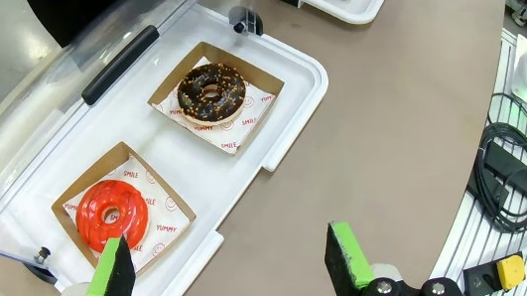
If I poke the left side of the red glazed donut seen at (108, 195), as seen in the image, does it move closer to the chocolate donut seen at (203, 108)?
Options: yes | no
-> yes
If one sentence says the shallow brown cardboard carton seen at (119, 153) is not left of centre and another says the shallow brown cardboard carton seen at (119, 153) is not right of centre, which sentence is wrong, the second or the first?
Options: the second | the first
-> the first
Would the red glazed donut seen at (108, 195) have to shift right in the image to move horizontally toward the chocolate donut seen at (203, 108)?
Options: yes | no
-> yes
